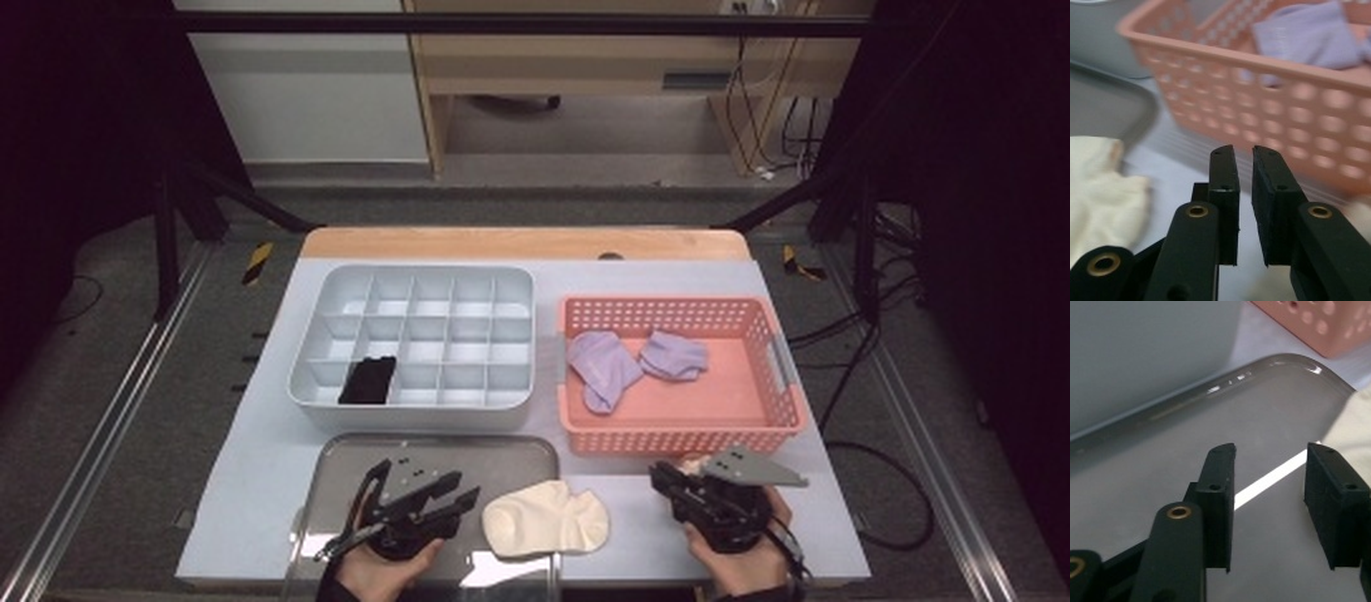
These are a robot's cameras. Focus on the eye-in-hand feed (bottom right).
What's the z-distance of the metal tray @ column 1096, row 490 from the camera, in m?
0.143 m

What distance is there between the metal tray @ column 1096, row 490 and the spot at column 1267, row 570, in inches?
3.5 in

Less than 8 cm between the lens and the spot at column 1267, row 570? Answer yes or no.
no

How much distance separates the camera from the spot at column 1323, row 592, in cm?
12.1 cm

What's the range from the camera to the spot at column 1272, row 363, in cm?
19.7 cm

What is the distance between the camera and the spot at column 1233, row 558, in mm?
128 mm

